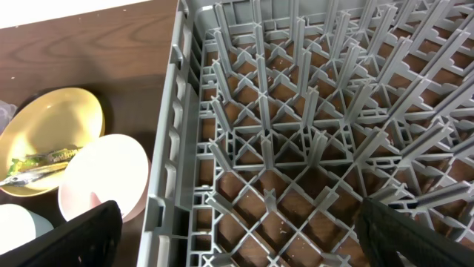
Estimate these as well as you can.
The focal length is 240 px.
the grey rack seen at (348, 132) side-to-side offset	Right by 5.7 inches
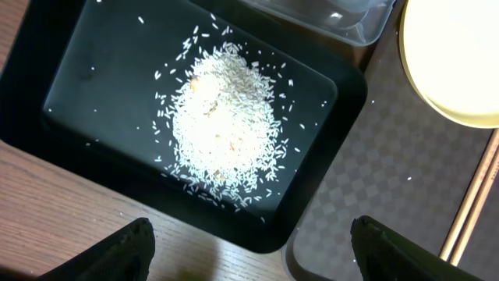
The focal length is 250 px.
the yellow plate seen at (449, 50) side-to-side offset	Right by 7.7 inches
